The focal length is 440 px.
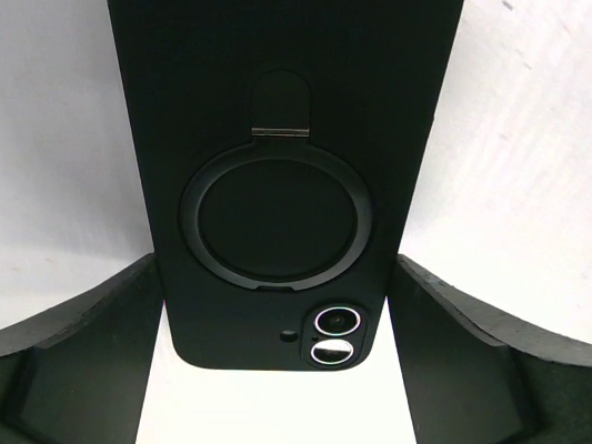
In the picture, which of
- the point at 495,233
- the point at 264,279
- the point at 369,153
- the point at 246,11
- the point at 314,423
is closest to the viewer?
the point at 246,11

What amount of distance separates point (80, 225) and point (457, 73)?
11.5 cm

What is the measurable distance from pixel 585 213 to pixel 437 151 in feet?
0.215

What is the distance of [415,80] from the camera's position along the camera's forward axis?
98 millimetres

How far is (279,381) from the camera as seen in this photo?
0.198m

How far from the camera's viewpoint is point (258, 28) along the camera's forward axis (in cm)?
8.9

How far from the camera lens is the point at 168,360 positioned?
17.9 cm

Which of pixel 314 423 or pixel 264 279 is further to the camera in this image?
pixel 314 423

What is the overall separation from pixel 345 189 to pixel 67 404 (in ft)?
0.254

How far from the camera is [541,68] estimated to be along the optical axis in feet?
0.374

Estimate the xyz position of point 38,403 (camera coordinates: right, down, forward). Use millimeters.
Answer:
(-42, 29, 69)

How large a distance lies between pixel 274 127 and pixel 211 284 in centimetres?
5.5

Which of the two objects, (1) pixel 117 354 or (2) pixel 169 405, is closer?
(1) pixel 117 354

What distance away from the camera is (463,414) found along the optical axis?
8.7 centimetres

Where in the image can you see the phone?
(334, 320)

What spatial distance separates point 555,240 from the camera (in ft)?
0.517

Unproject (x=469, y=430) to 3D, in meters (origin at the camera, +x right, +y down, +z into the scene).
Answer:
(0.033, 0.040, 0.085)

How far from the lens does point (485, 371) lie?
7.7cm
